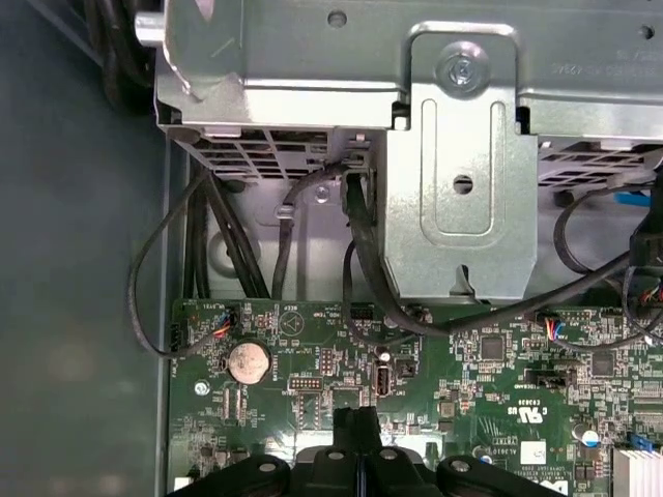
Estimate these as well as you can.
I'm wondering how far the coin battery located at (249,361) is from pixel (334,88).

approximately 134 millimetres

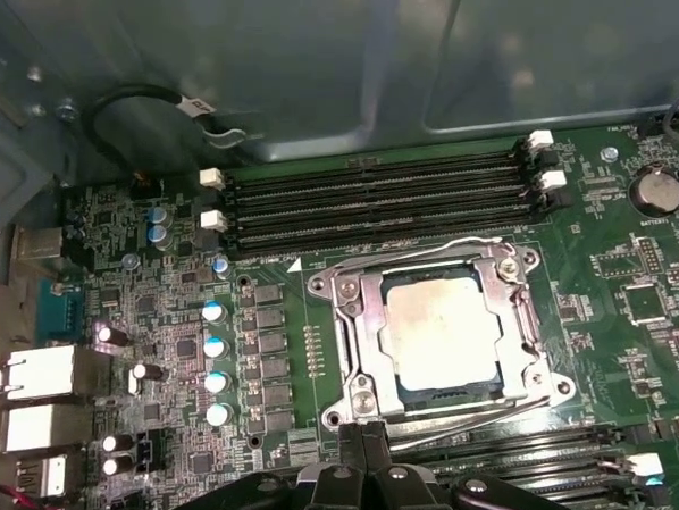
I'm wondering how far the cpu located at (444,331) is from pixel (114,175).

approximately 164 millimetres

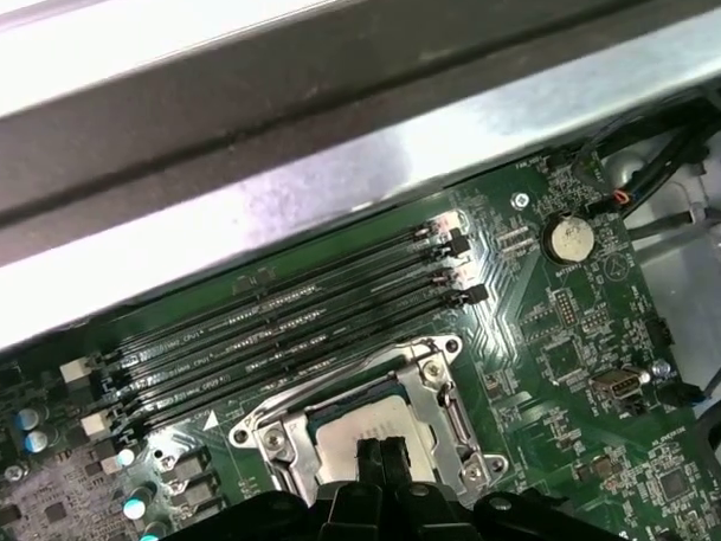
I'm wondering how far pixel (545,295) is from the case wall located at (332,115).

approximately 186 millimetres

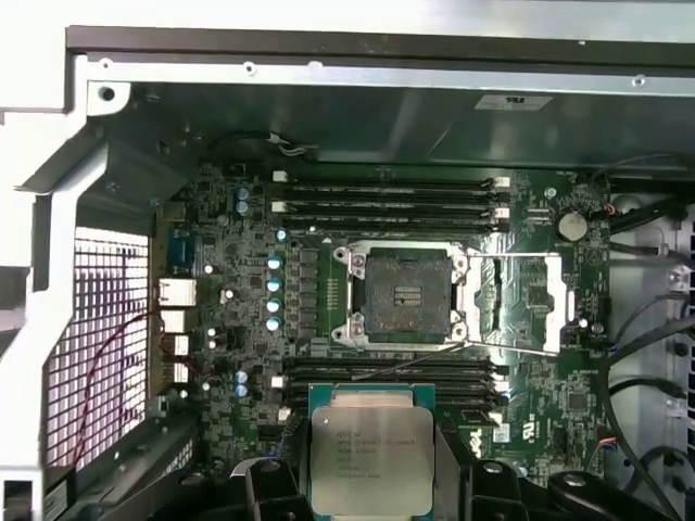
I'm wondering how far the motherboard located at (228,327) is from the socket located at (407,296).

approximately 126 millimetres

